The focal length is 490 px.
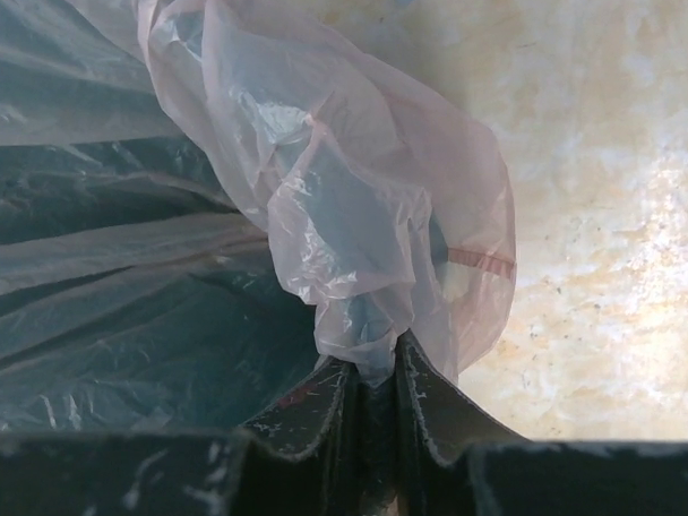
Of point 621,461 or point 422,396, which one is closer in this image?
point 621,461

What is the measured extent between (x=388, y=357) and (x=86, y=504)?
0.088 m

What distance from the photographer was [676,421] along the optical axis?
0.340 metres

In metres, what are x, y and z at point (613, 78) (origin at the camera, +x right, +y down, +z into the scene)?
(0.177, -0.118, 0.304)

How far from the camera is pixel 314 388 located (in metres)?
0.093

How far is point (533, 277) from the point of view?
0.355 m

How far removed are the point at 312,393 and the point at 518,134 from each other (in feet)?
0.980

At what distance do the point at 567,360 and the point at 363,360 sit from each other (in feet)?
0.994

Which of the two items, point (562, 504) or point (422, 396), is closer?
point (562, 504)

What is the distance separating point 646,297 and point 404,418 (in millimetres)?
323

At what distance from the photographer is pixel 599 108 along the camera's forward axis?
0.312 metres

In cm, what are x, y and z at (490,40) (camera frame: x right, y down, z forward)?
(10.0, -14.9, 32.7)

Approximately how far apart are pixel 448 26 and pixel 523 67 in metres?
0.059

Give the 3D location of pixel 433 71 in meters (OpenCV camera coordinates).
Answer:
(0.065, -0.133, 0.346)

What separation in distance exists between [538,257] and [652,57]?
0.491 feet

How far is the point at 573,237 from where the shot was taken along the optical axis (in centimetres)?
33.7

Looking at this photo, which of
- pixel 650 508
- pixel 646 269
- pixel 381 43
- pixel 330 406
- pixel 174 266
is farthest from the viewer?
pixel 381 43

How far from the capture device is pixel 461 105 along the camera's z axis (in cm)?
34.5

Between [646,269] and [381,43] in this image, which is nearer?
[646,269]

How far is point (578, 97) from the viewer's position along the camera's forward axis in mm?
315

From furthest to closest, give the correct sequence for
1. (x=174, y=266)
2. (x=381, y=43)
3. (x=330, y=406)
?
(x=381, y=43) → (x=174, y=266) → (x=330, y=406)

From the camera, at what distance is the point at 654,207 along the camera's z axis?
0.313 m

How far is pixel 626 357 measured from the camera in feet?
1.124
